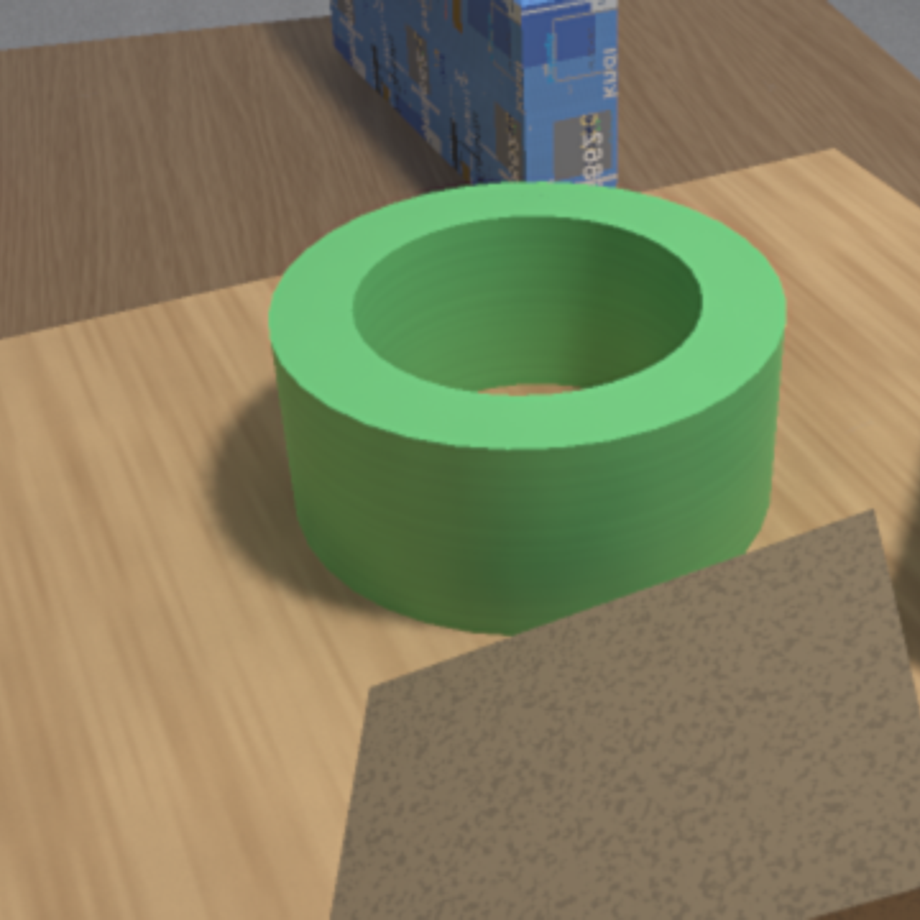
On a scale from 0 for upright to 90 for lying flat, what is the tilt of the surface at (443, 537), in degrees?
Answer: 0
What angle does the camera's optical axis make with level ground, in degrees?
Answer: 36
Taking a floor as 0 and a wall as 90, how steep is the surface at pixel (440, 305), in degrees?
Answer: 90
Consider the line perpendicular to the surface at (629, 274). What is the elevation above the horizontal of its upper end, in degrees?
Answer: 0
